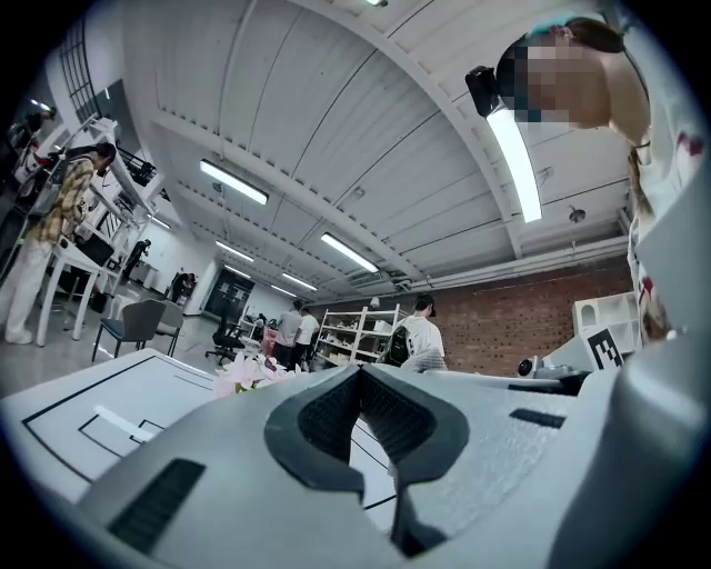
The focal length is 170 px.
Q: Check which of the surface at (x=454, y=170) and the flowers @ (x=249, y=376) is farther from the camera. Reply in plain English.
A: the surface at (x=454, y=170)
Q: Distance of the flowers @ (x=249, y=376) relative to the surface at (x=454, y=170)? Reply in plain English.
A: approx 7.4 ft
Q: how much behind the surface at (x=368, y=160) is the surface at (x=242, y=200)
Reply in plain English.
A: Approximately 3.8 ft.
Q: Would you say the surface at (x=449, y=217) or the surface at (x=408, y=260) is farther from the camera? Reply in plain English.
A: The surface at (x=408, y=260) is more distant.
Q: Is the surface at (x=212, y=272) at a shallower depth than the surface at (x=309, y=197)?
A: nope
